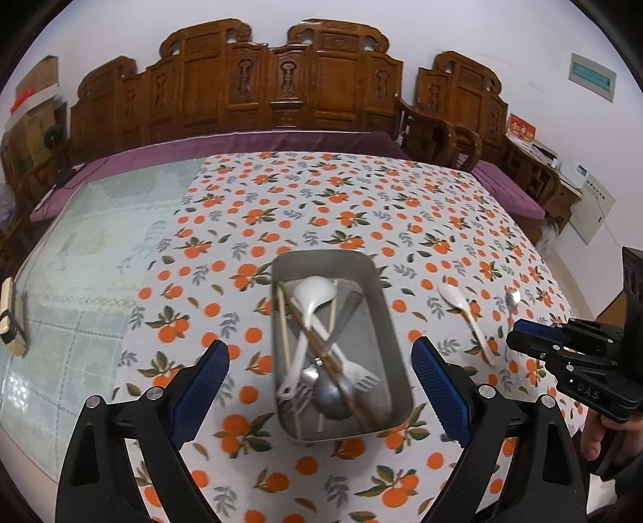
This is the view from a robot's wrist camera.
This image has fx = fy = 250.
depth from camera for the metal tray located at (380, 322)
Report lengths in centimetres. roughly 27.7 centimeters
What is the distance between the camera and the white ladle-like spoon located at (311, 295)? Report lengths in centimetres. roughly 28.7 centimeters
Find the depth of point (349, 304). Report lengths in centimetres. roughly 31.3 centimeters
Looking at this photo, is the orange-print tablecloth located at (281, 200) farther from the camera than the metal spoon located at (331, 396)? yes
